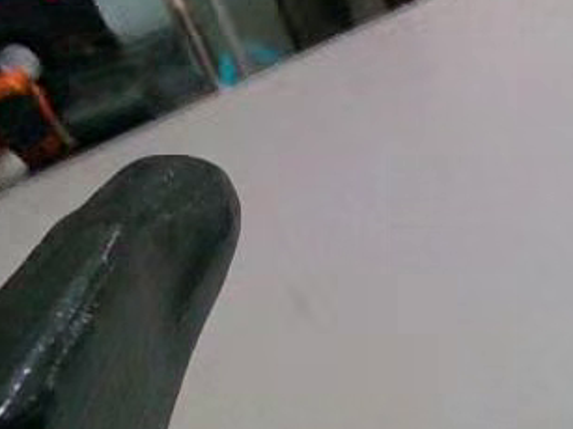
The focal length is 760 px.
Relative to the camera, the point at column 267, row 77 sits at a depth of 0.84 meters.
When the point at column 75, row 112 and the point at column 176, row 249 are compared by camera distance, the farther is the point at column 75, row 112.
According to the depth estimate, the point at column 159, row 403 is 0.09 meters from the camera.
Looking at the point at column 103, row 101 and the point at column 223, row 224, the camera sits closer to the point at column 223, row 224.
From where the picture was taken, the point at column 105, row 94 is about 0.86 meters away.
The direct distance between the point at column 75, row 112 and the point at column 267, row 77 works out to 0.21 meters.
